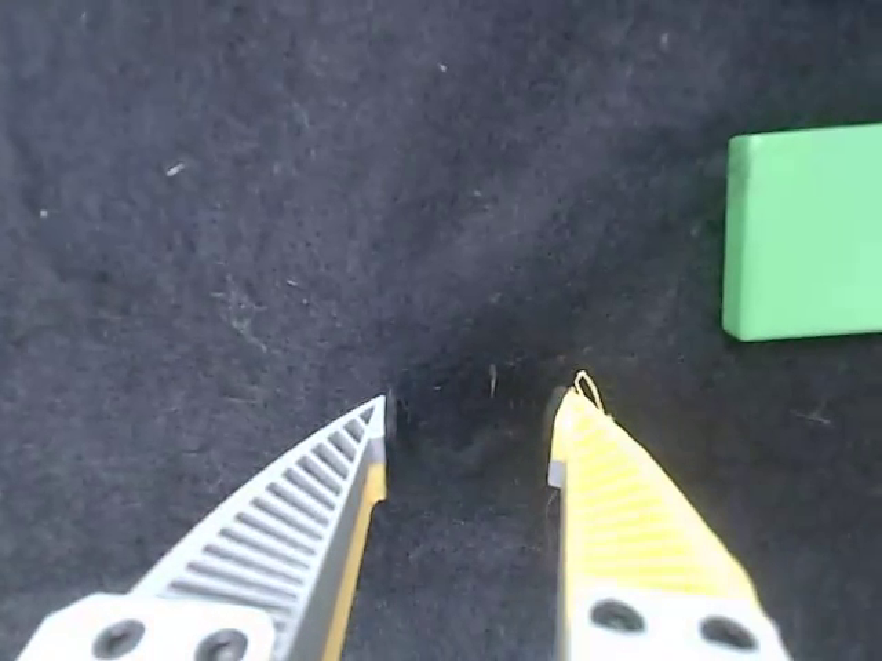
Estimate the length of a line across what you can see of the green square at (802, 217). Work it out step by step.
Actual span ≈ 3.5 cm
Edge pixels: (802, 131), (802, 336)
Apparent span = 336 - 131 = 205 px
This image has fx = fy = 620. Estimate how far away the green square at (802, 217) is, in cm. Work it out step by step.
Distance = focal length * actual span / apparent span = 620 * 3.5 / 205 = 10.6 cm
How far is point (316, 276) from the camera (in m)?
0.118
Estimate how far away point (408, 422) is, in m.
0.126
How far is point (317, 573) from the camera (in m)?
0.082
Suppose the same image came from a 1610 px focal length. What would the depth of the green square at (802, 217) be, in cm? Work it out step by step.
Distance = focal length * actual span / apparent span = 1610 * 3.5 / 205 = 27.5 cm
